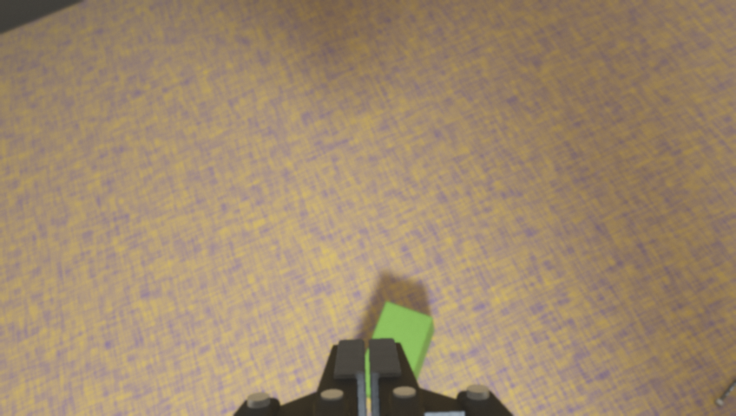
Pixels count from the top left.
Q1. So how far is the point at (9, 257) from the bolt at (725, 394) in inches?
A1. 23.6

Q2. What's the z-distance of the point at (167, 70) from the camera in inches?
A2. 23.4

Q3. What's the camera's distance to the box at (404, 332) in inches?
A3. 15.6

